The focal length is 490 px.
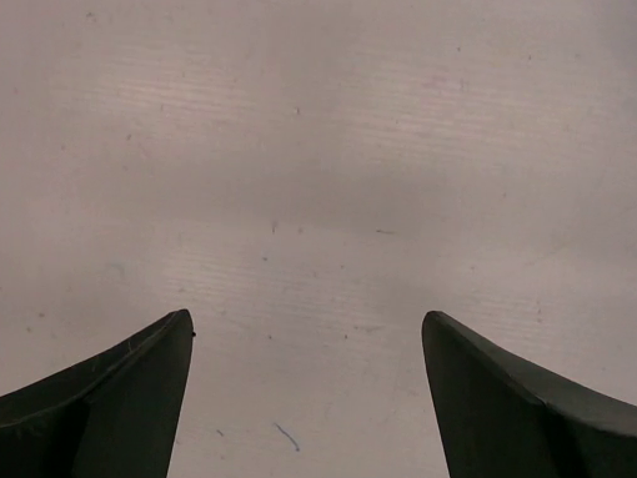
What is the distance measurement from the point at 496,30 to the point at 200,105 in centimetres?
16.2

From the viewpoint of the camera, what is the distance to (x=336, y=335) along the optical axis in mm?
291

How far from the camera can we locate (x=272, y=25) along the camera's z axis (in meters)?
0.268

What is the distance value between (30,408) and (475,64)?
251 millimetres

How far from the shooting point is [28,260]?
0.312 metres

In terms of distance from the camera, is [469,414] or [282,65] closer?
[469,414]

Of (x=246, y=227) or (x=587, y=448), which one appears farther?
(x=246, y=227)

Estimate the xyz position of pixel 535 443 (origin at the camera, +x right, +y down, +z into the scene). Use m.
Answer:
(0.034, 0.032, 0.076)

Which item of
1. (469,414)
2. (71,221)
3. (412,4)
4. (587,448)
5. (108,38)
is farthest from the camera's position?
(71,221)

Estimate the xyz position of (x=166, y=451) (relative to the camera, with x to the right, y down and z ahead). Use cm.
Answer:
(-3.9, 5.4, 12.2)

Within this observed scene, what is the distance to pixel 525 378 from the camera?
3.59 inches

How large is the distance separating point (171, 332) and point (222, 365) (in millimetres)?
188

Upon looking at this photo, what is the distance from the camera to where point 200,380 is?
30.8 cm

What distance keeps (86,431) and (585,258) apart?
0.858 ft

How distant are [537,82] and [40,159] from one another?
11.31 inches

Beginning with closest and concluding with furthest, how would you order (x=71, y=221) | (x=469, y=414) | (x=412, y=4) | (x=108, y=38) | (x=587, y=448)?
1. (x=587, y=448)
2. (x=469, y=414)
3. (x=412, y=4)
4. (x=108, y=38)
5. (x=71, y=221)

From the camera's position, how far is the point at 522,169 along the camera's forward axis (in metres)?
0.262

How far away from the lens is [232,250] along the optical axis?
0.957 ft

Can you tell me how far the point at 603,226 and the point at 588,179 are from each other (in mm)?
27

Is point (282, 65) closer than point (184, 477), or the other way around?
point (282, 65)

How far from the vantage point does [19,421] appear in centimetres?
6.6

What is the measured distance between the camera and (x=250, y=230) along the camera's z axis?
28.8cm

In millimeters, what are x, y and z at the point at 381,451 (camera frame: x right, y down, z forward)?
(39, 132, 300)
